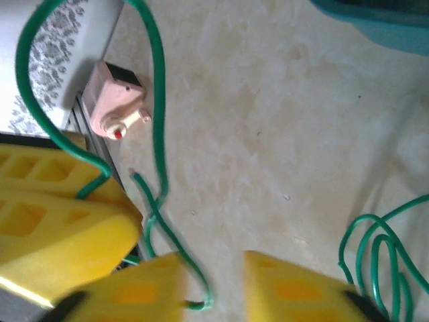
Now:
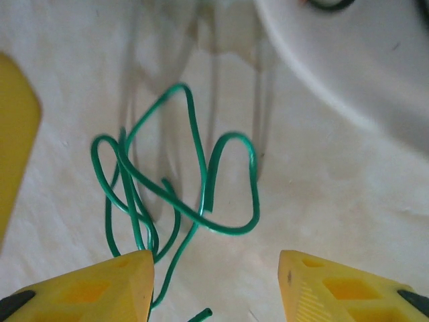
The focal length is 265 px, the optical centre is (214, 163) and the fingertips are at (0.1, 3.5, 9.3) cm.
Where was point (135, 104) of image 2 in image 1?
[381, 191]
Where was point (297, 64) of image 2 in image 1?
out of view
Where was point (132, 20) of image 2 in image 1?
[402, 114]
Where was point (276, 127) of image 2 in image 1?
out of view
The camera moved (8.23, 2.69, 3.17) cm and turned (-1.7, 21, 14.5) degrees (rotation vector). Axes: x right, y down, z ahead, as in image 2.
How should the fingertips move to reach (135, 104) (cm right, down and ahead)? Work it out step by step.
In image 1: (381, 191)
Lens distortion: small
With the camera's turn undone = (381, 191) rotated by (1.7, -21, -14.5) degrees = (268, 154)
Parallax in x = 268 - 135 = 133 px
Pixels from centre = 268 - 214 = 54 px
Depth = (focal length · move right - pixels from centre · move ahead) / parallax = (265 · 8.23 - 54 · 3.17) / 133 = (2180.95 - 171.18) / 133 = 2009.77 / 133 = 15.1 cm
Right of the camera = (x - centre x) · depth / focal length = (135 - 214) · 15.1 / 265 = -4.5 cm
Down from the camera = (y - centre y) · depth / focal length = (104 - 163) · 15.1 / 265 = -3.4 cm
From the fingertips = (right, down, depth) - fingertips = (-4.5, -3.4, 15.1) - (0.1, 3.5, 9.3) = (-4.6, -6.9, 5.8) cm
If I closed now, would that point be between the fingertips? no
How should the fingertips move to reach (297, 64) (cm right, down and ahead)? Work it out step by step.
In image 1: out of view, so can't triangulate
Depth ≈ 11.1 cm
Right of the camera = (x - centre x) · depth / focal length = (297 - 214) · 11.1 / 265 = 3.5 cm
Down from the camera = (y - centre y) · depth / focal length = (64 - 163) · 11.1 / 265 = -4.1 cm
From the fingertips = (right, down, depth) - fingertips = (3.5, -4.1, 11.1) - (0.1, 3.5, 9.3) = (3.4, -7.6, 1.8) cm
If I closed now, would that point be between the fingertips? no
